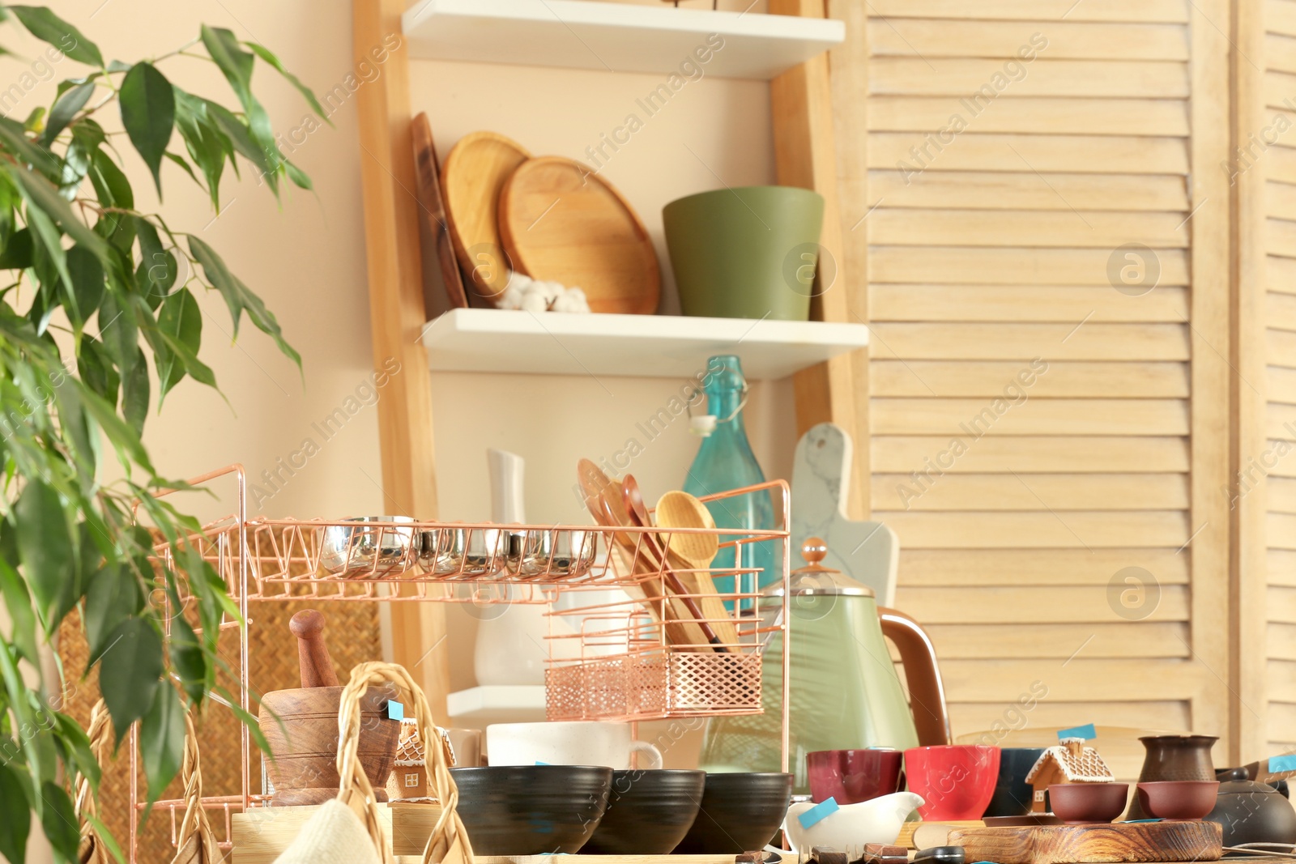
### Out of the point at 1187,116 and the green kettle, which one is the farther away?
The point at 1187,116

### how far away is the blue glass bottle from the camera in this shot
About 2.57 metres

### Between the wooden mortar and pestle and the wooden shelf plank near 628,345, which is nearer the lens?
The wooden mortar and pestle

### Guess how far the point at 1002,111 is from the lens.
About 2.75 metres

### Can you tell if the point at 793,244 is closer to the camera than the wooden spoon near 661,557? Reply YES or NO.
NO

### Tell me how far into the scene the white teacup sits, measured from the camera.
About 1.98 metres

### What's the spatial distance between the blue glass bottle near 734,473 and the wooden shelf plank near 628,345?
About 0.20 metres

